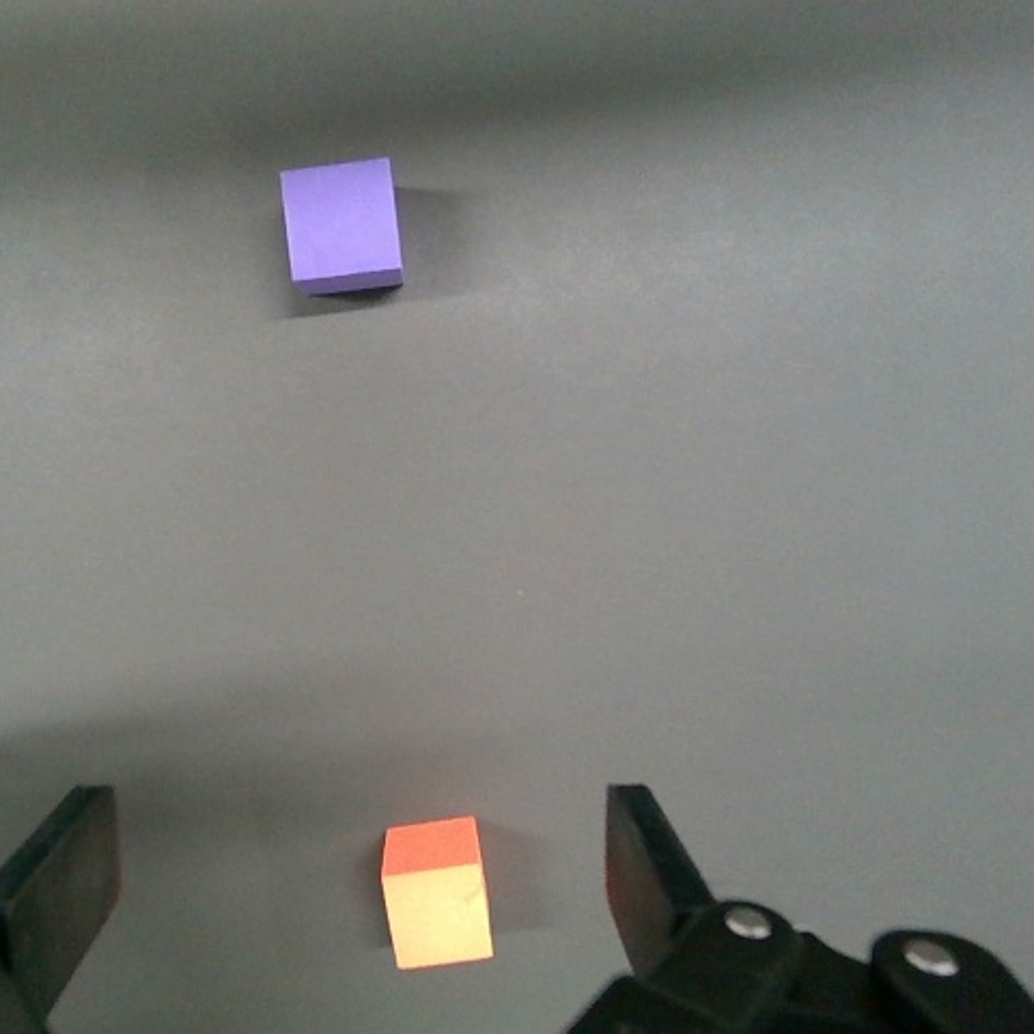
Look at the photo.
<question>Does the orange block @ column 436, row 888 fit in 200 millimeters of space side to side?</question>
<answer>yes</answer>
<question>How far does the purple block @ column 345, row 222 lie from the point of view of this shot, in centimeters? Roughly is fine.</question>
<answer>I'd say 46 centimeters.</answer>
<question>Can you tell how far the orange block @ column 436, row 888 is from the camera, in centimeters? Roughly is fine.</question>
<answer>Depth: 51 centimeters.</answer>
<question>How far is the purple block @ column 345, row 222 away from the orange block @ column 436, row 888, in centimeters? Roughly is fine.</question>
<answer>It comes to 40 centimeters.</answer>
